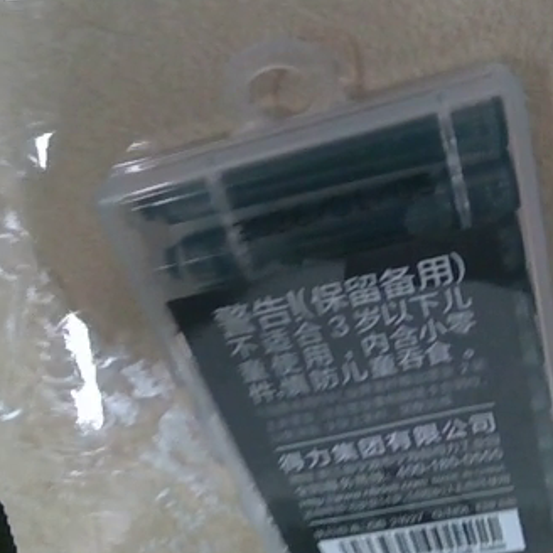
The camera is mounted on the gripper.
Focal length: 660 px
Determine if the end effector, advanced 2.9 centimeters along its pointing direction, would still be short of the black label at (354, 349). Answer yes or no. no
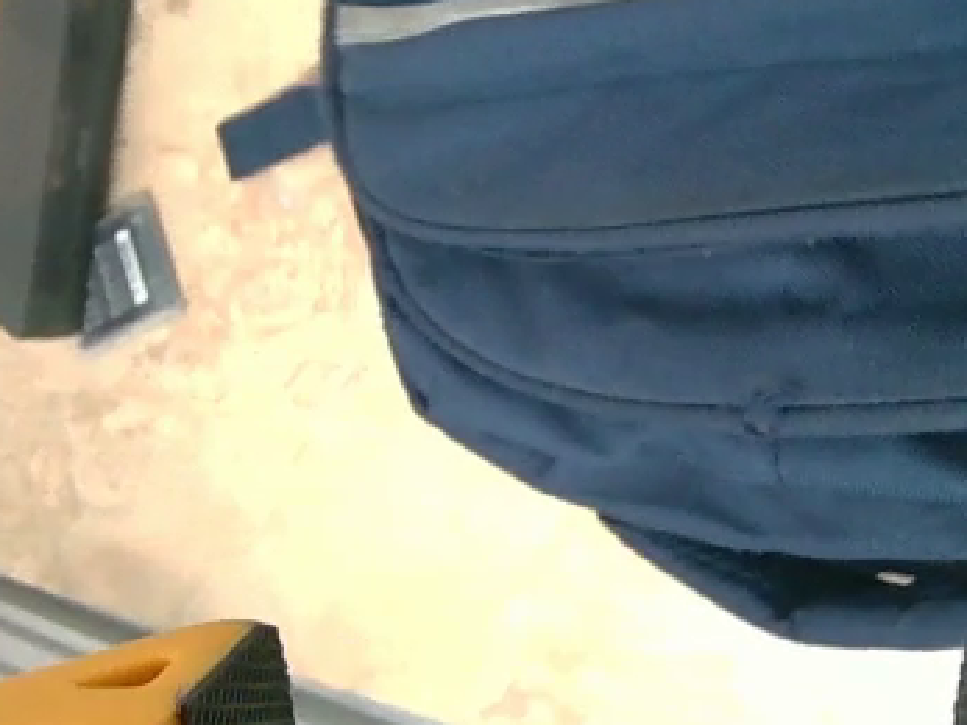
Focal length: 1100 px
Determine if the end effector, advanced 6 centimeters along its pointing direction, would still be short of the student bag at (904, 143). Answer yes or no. yes
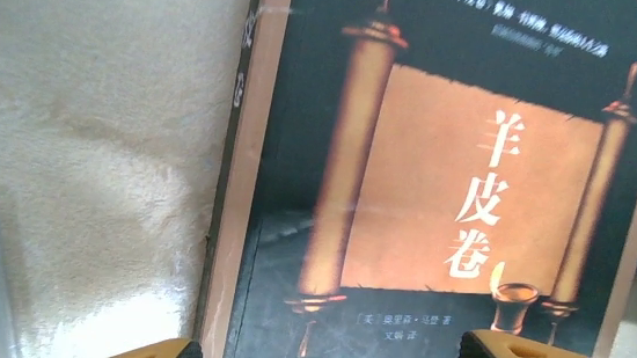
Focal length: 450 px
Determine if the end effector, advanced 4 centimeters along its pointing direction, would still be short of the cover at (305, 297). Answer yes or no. no
